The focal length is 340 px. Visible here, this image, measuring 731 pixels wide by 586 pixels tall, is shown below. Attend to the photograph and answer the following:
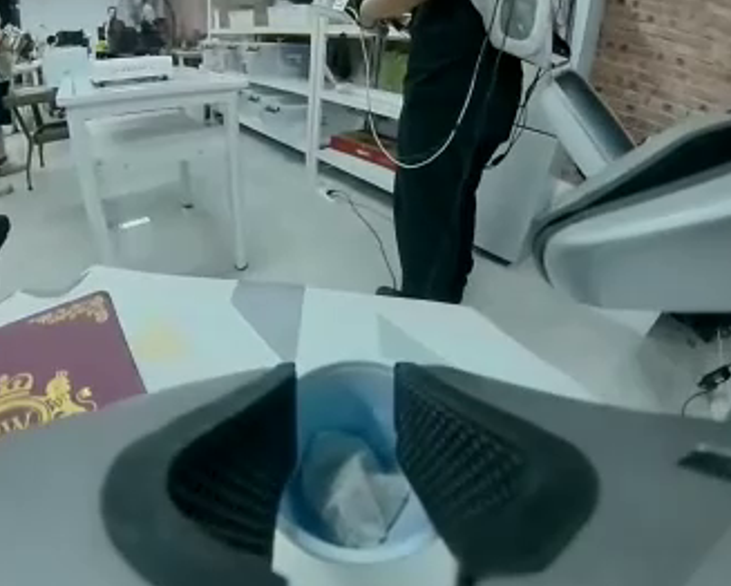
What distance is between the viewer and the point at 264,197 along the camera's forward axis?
1.933 meters

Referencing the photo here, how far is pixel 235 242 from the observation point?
1.307m

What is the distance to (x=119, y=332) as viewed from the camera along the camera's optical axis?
0.166 meters

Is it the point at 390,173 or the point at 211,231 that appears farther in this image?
the point at 390,173

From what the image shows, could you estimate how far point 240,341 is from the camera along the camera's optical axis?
0.768 feet

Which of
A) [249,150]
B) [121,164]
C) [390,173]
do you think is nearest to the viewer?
[121,164]

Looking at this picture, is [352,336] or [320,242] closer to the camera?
[352,336]

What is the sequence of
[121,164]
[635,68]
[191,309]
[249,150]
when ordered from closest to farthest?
[191,309] → [121,164] → [635,68] → [249,150]

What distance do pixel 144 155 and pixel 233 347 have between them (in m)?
0.983

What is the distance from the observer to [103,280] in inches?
10.92

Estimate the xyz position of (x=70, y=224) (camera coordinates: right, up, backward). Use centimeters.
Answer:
(-160.4, 27.9, -143.7)

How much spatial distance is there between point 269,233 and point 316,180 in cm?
72.5

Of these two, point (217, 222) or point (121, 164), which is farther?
point (217, 222)

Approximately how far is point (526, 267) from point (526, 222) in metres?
0.303

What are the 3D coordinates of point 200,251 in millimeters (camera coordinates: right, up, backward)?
(-769, 167, -1464)

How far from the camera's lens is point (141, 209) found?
5.422 ft

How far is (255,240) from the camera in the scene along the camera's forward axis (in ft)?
5.222

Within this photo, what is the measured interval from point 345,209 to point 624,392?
1.621 m

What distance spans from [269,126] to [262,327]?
258.7 centimetres

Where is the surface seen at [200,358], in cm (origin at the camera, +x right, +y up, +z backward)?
(-10.9, -4.8, -21.8)

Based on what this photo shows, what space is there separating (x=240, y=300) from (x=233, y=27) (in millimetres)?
3179

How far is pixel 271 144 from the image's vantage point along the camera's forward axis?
8.819 ft

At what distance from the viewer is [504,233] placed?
1575mm
